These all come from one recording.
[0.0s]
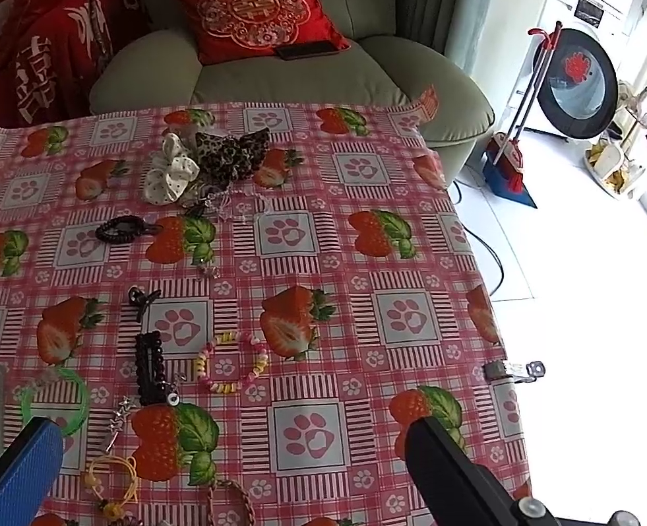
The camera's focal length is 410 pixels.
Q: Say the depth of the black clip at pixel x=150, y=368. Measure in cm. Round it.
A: 36 centimetres
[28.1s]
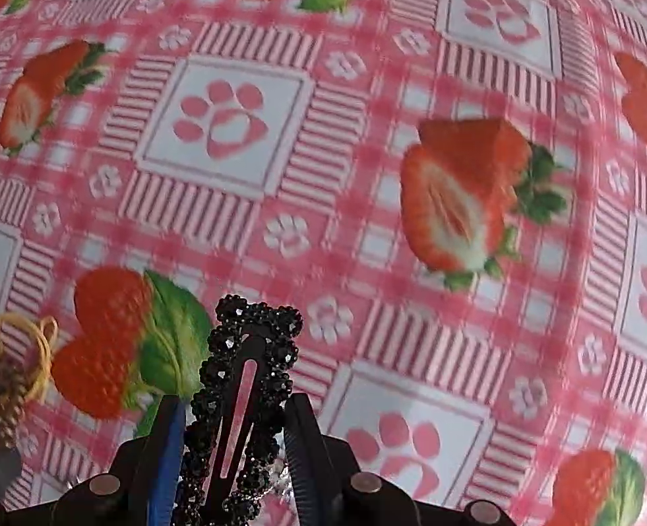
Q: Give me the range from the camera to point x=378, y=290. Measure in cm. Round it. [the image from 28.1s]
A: 17 centimetres
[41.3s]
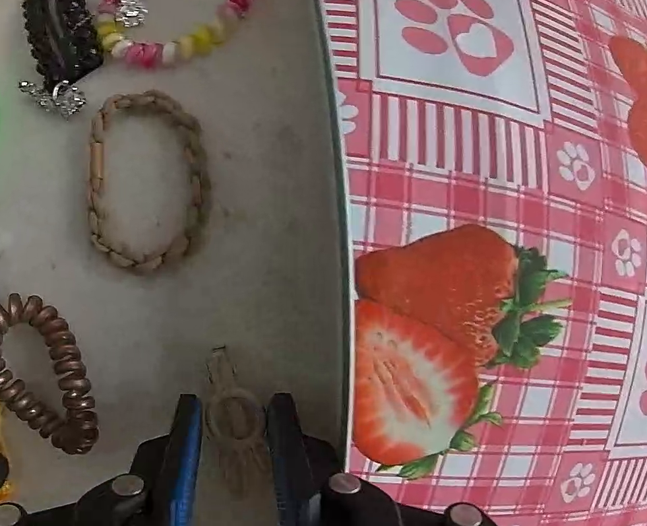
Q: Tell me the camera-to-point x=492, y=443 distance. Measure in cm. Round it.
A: 13 centimetres
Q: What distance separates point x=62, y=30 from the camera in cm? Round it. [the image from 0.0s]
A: 77 centimetres
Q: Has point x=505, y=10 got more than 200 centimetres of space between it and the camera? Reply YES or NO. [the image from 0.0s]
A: NO
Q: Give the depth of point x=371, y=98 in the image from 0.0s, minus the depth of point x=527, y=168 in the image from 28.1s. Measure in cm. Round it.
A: 71 centimetres
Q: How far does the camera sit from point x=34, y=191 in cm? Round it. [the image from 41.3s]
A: 12 centimetres
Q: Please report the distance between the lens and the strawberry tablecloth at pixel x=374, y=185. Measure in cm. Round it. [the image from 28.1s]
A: 18 centimetres
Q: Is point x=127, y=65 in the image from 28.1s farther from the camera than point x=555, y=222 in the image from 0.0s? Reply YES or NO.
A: NO
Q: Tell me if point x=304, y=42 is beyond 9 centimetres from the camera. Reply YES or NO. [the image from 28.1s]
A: YES
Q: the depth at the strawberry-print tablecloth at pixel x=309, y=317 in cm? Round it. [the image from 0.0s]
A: 43 centimetres
